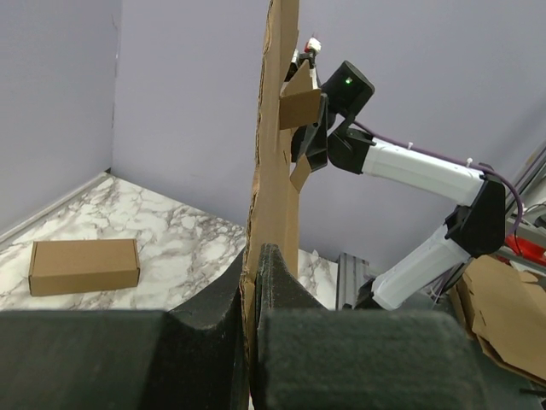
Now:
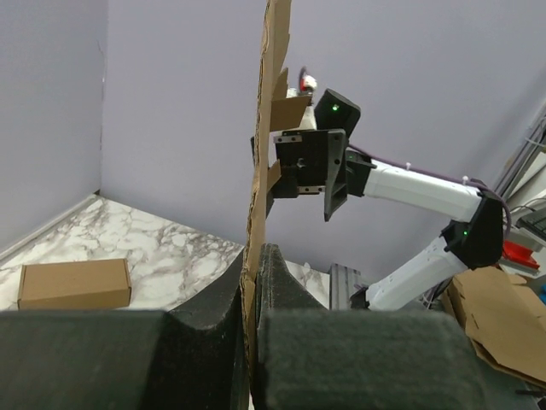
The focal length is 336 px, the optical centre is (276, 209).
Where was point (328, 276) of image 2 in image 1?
[336, 265]
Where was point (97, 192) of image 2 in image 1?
[108, 170]
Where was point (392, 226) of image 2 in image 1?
[405, 218]
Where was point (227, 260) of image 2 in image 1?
[235, 244]
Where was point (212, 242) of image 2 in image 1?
[221, 225]
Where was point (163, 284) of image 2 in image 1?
[171, 266]
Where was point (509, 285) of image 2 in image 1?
[520, 283]
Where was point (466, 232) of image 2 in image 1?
moved
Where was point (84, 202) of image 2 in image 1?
[94, 179]
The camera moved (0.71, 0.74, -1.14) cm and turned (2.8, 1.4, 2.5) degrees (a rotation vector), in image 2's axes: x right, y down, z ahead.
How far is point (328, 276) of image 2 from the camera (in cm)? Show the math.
Match in image 1: (336, 265)
Lens distortion: small
Corrected for the turn = (336, 265) rotated by (-2.8, -1.4, -2.5) degrees = (331, 279)
Shift in x = 331 - 328 = 3 px, too small to triangulate
Estimated depth ≈ 97.2 cm
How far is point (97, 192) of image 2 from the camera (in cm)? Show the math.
Match in image 1: (108, 170)
Lens distortion: small
Corrected for the turn = (108, 170) rotated by (-2.8, -1.4, -2.5) degrees = (97, 194)
Shift in y = 194 - 192 = 2 px, too small to triangulate
Estimated depth ≈ 101.3 cm
